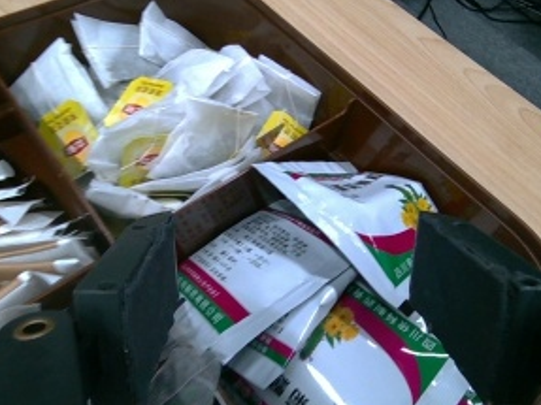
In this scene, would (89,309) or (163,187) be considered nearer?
(89,309)

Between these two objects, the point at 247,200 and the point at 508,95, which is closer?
the point at 247,200

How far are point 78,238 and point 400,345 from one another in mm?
121

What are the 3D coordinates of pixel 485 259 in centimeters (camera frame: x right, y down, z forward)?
(4.0, 1.1, 7.7)

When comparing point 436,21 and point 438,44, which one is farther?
point 436,21

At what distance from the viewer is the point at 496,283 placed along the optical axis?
72mm

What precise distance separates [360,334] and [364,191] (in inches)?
2.30

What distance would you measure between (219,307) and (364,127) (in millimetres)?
108

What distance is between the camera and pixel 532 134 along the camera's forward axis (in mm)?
280

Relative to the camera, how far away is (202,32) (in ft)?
0.804

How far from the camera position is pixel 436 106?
0.929ft

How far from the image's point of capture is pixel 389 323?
15.0 cm

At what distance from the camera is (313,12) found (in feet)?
1.053

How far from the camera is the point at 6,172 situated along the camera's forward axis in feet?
0.578

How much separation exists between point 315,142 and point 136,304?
140 mm

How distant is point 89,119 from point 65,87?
0.069 feet

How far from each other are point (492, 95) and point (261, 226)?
0.214m

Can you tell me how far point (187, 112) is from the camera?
179 millimetres

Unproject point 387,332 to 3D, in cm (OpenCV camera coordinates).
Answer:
(4.2, 4.7, 14.8)

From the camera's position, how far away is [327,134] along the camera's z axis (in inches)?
7.75

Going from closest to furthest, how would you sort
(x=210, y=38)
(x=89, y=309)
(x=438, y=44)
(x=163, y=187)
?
(x=89, y=309) < (x=163, y=187) < (x=210, y=38) < (x=438, y=44)

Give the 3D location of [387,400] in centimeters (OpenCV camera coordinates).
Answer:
(3.9, 6.6, 13.6)

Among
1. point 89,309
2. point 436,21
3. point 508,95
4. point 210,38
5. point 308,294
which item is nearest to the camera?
point 89,309
